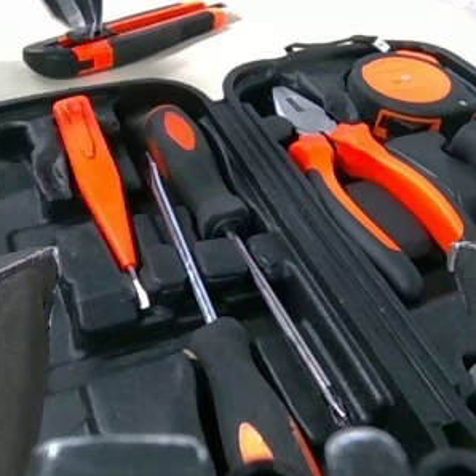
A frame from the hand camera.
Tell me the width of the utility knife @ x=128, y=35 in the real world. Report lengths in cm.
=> approx. 2.8 cm
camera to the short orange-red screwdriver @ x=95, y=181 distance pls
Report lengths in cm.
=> approx. 26.8 cm
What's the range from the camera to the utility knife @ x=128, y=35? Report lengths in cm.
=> approx. 39.2 cm
